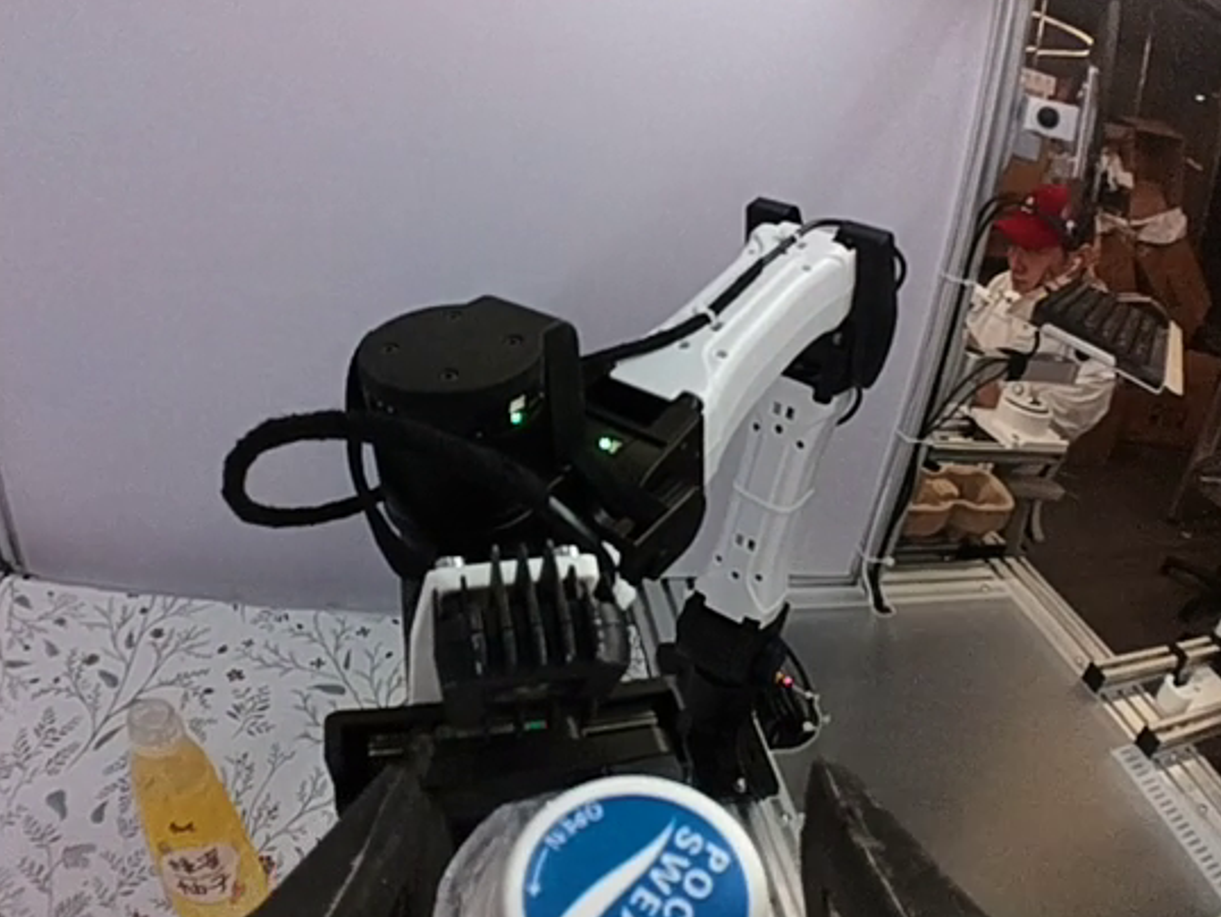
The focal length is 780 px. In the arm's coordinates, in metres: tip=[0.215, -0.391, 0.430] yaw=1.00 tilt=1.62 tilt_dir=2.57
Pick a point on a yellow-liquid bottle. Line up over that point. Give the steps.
Yellow-liquid bottle: pixel (205, 861)
Where the gripper would land: below the image
Offset right in the image ≈ -0.189 m
Offset up in the image ≈ 0.147 m
Image right, in the arm's axes = (cos(yaw), sin(yaw)) = (cos(1.00), sin(1.00)) = (0.540, 0.841)
Image up, in the arm's axes = (-sin(yaw), cos(yaw)) = (-0.841, 0.540)
Move = offset right · image right + offset up · image up = -0.189 · (0.540, 0.841) + 0.147 · (-0.841, 0.540) = (-0.226, -0.080) m
New position = tip + move = (0.215, -0.391) + (-0.226, -0.080) = (-0.011, -0.471) m
Length of the move = √((-0.226)² + (-0.080)²) = 0.240 m
Lined up before moving (within 0.02 m)? 0.240 ≥ 0.02, so no
